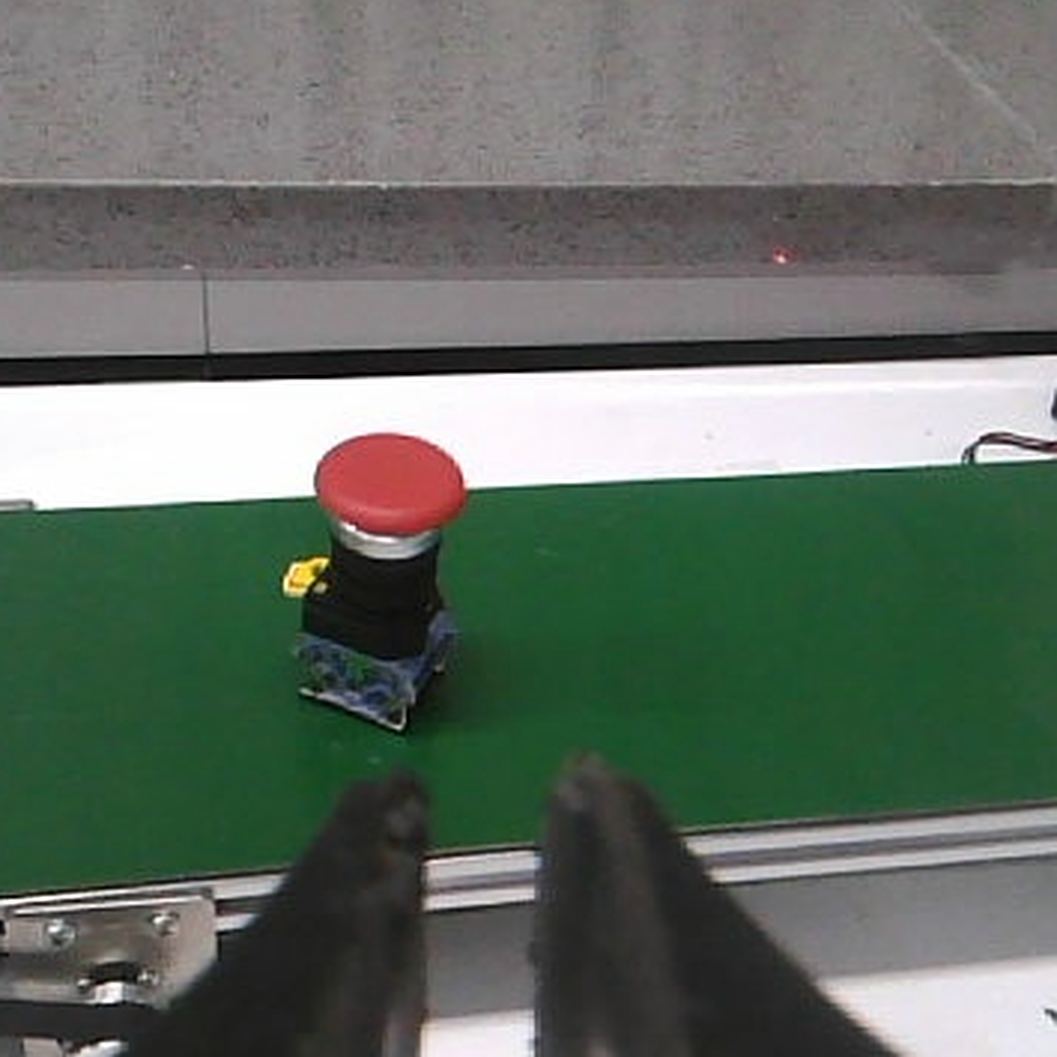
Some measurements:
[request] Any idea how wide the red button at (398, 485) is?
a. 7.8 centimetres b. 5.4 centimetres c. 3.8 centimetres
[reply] c.
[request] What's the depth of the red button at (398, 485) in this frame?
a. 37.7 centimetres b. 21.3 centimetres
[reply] a.
